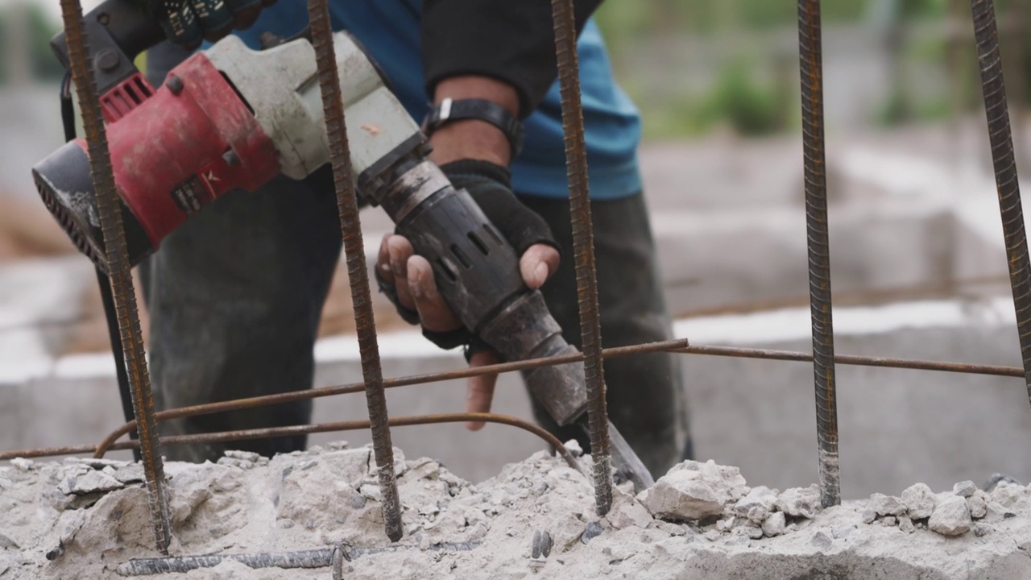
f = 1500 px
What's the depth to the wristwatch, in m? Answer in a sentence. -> In this image, the depth of the wristwatch is roughly 1.29 m.
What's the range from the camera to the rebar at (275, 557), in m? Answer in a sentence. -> From the look of it, the rebar at (275, 557) is 1.03 m from the camera.
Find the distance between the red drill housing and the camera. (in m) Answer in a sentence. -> Measured from the camera, the red drill housing is 1.17 m away.
